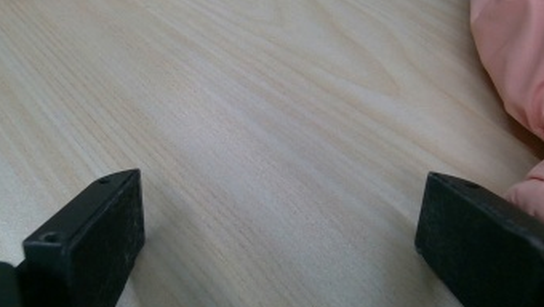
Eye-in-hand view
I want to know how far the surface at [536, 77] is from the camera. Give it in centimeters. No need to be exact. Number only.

11

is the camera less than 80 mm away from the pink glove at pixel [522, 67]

No.

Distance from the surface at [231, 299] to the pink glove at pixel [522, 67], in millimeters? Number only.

112

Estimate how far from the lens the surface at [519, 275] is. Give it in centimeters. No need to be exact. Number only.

6

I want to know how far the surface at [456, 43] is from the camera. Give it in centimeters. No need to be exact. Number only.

15

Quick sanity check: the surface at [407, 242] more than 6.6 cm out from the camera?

Yes.

